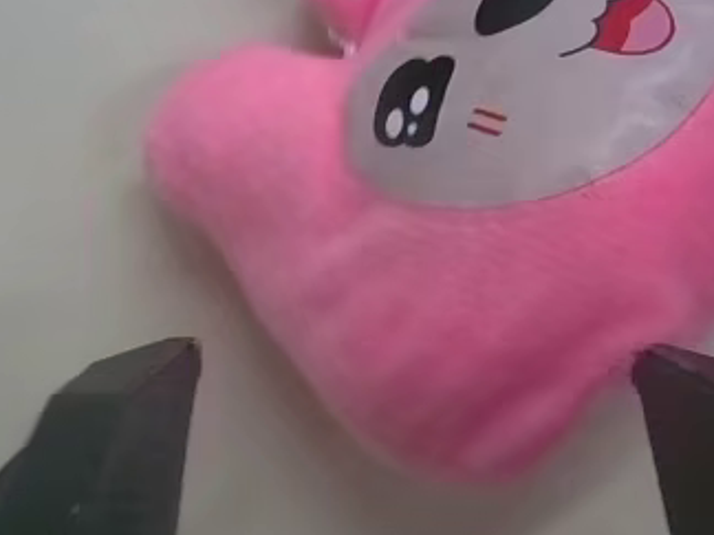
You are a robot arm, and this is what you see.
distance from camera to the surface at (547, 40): 11.7 cm
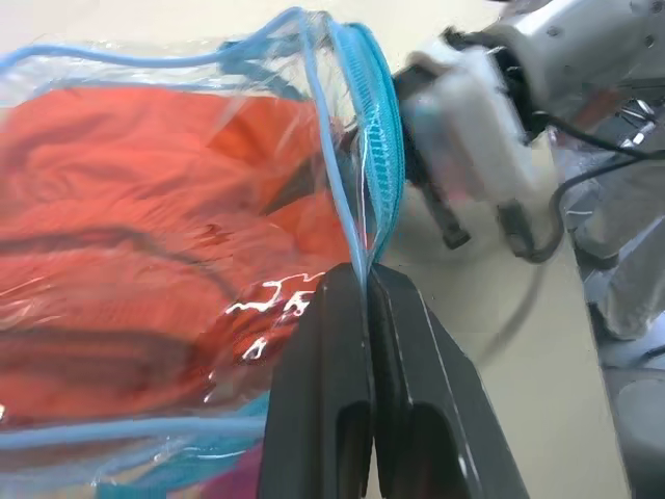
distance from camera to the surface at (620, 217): 90.5 cm
